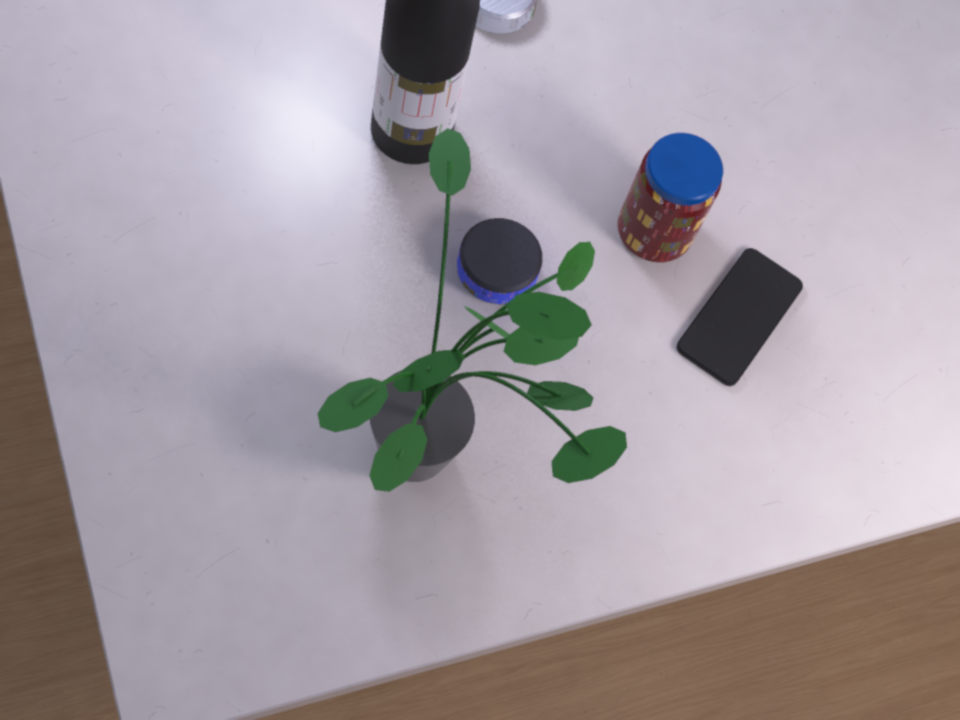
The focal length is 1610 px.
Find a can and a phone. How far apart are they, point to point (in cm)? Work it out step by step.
Can: pixel (499, 260), depth ≈ 162.0 cm
Phone: pixel (739, 317), depth ≈ 165.9 cm
Difference across the image ≈ 25.5 cm
Depth difference = 165.9 - 162.0 = 3.9 cm
Straight-line distance = sqrt(difference across the image^2 + depth difference^2) = sqrt(25.5^2 + 3.9^2) = 25.8 cm
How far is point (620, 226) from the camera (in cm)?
167.4
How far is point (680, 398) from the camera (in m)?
1.62
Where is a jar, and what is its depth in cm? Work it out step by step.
Pixel: (670, 197)
Edges: (634, 179), (706, 215)
Span in the image = sqrt((706 - 634)^2 + (215 - 179)^2) = 80 px
Actual span ≈ 8.0 cm
Distance = focal length * actual span / span in the image = 1610 * 8.0 / 80 = 161.0 cm
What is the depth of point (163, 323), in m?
1.58
